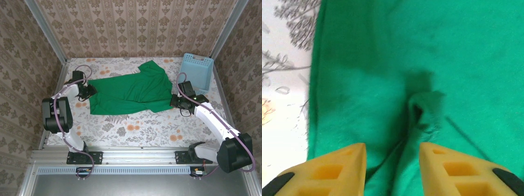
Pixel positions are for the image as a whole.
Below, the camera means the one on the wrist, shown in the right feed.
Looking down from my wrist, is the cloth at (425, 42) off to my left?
No

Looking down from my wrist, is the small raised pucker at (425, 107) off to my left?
No

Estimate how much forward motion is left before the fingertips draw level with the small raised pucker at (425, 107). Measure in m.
0.026 meters

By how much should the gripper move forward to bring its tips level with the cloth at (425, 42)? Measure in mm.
72 millimeters

